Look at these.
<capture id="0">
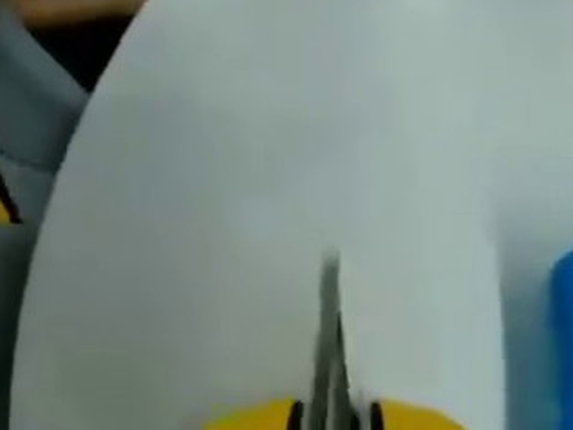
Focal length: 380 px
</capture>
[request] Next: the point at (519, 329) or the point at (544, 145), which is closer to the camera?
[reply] The point at (519, 329).
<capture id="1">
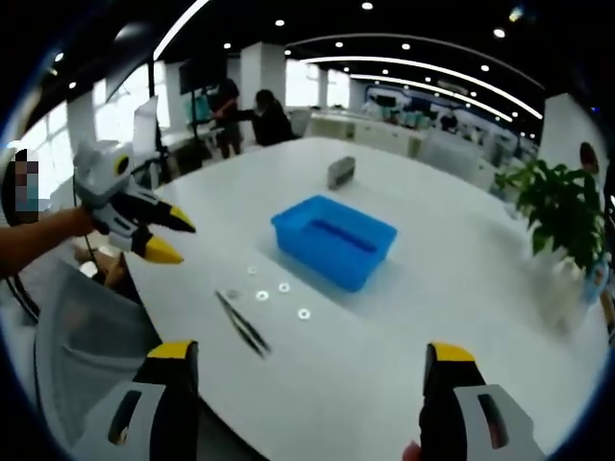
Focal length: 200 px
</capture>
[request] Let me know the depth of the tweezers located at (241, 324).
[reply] 23.1 centimeters.
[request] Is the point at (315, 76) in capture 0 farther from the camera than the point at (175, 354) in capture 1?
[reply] Yes.
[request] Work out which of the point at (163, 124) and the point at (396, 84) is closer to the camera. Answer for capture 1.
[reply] The point at (163, 124).
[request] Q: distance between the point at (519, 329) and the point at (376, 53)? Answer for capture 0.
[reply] 16.3 centimeters.
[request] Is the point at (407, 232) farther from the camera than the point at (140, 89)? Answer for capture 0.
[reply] No.
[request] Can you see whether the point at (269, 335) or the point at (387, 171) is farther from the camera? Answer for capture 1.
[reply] The point at (387, 171).
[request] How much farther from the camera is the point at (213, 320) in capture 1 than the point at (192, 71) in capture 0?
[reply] 3.8 centimeters.
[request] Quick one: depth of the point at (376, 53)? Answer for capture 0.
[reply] 20.0 centimeters.
